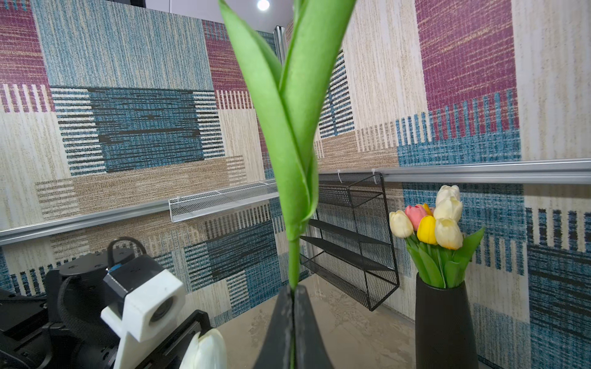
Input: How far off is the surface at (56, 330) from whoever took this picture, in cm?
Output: Somewhere near 19.5 centimeters.
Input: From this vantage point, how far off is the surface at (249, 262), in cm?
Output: It's 78.8 centimeters away.
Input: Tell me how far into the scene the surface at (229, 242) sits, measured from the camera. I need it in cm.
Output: The depth is 74.9 centimeters.
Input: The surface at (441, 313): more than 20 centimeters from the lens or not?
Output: yep
